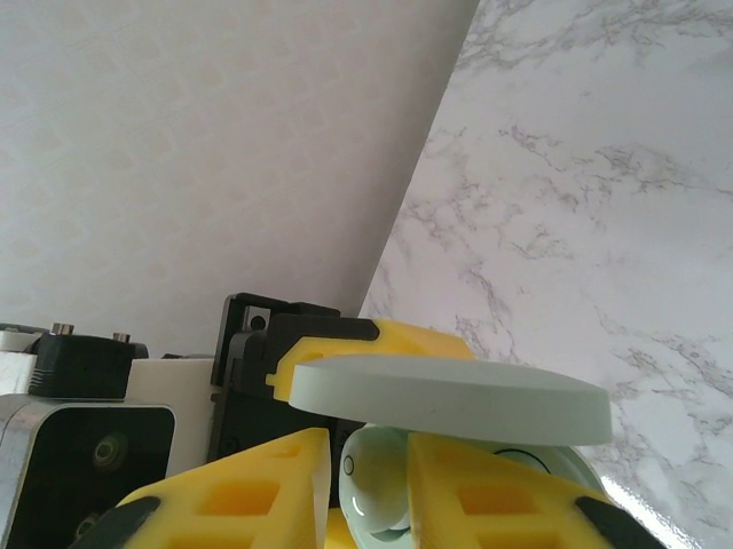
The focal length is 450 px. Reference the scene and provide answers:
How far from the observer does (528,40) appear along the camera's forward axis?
1.748ft

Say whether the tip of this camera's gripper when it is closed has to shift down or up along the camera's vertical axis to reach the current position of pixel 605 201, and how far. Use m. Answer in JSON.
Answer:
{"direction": "up", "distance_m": 0.106}

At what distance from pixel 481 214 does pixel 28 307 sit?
57.2 cm

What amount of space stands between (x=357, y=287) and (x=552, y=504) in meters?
0.728

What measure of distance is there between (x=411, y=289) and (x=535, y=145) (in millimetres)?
244

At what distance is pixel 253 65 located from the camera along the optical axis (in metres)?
0.579

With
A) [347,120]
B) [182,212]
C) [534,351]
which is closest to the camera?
[534,351]

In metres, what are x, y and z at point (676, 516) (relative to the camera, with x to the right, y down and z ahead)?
(0.223, 0.172, 0.323)

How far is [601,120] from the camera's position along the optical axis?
0.432 metres

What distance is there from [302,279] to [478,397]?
67.7cm

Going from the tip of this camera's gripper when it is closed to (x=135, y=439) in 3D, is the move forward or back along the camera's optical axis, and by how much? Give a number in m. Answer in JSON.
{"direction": "forward", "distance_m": 0.025}

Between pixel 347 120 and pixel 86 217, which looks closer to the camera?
pixel 86 217

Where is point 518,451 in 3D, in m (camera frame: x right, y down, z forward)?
(0.029, 0.034, 0.087)

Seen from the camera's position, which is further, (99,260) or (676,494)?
(99,260)

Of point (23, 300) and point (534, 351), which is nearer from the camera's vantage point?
point (534, 351)

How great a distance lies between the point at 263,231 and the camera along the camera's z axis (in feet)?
2.197

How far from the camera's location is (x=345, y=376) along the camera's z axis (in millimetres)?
76

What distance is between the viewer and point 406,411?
0.068 m

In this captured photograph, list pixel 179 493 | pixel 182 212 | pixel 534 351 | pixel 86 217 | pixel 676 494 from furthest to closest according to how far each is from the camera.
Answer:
pixel 182 212 > pixel 86 217 > pixel 534 351 > pixel 676 494 > pixel 179 493

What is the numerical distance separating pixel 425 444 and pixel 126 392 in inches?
3.69

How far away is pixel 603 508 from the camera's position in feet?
0.200

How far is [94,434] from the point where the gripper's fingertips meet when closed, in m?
0.067

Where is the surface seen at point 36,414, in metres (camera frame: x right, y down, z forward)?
(-0.073, 0.030, 0.099)

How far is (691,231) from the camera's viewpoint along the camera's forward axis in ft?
1.146

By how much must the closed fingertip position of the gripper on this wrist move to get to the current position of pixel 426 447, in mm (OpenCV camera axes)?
(10, -5, -13)

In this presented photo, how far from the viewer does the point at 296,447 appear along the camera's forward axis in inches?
3.18

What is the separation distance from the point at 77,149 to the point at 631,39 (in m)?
0.599
